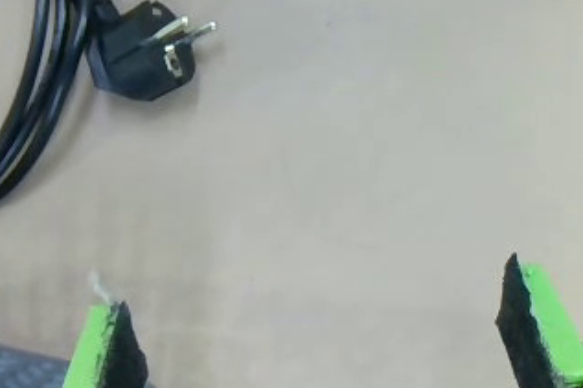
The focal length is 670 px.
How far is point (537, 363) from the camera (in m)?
0.110
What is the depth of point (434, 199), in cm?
27.8
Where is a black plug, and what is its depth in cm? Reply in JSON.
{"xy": [138, 52], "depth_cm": 25.3}
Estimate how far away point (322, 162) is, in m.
0.280
